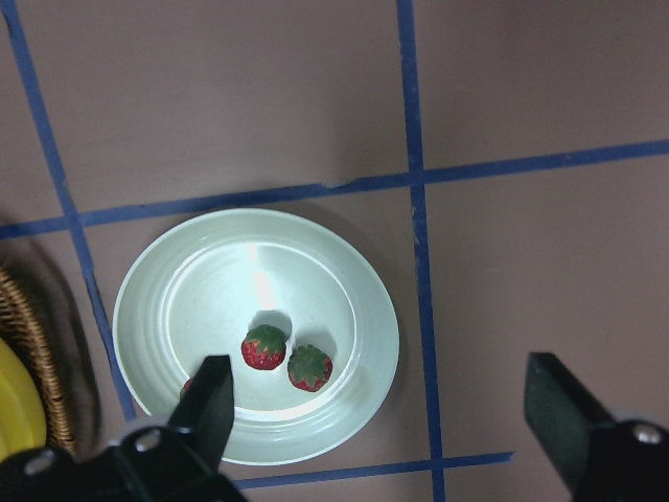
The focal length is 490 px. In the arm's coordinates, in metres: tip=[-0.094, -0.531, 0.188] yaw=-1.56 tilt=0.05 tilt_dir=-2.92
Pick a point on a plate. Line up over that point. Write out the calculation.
Plate: pixel (231, 271)
Going straight down, the gripper lands at: (362, 234)
Error right in the picture: about -0.093 m
Error up in the picture: about -0.024 m
Picture right, in the arm's axes = (cos(yaw), sin(yaw)) = (cos(-1.56), sin(-1.56)) = (0.011, -1.000)
Picture up, in the arm's axes = (-sin(yaw), cos(yaw)) = (1.000, 0.011)
Move = error right * picture right + error up * picture up = -0.093 * (0.011, -1.000) + (-0.024) * (1.000, 0.011) = (-0.025, 0.093) m
New position = tip + move = (-0.094, -0.531) + (-0.025, 0.093) = (-0.119, -0.438) m
Length of the move = sqrt((-0.025)^2 + 0.093^2) = 0.096 m
Lined up to begin with (within 0.02 m)? 0.096 >= 0.02, so no
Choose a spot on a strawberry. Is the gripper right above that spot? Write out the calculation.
Strawberry: pixel (309, 365)
Going straight down, the gripper lands at: (362, 234)
Error right in the picture: about -0.039 m
Error up in the picture: about -0.090 m
Picture right, in the arm's axes = (cos(yaw), sin(yaw)) = (cos(-1.56), sin(-1.56)) = (0.011, -1.000)
Picture up, in the arm's axes = (-sin(yaw), cos(yaw)) = (1.000, 0.011)
Move = error right * picture right + error up * picture up = -0.039 * (0.011, -1.000) + (-0.090) * (1.000, 0.011) = (-0.090, 0.038) m
New position = tip + move = (-0.094, -0.531) + (-0.090, 0.038) = (-0.184, -0.493) m
Length of the move = sqrt((-0.090)^2 + 0.038^2) = 0.098 m
Lined up (within 0.02 m)? 0.098 >= 0.02, so no
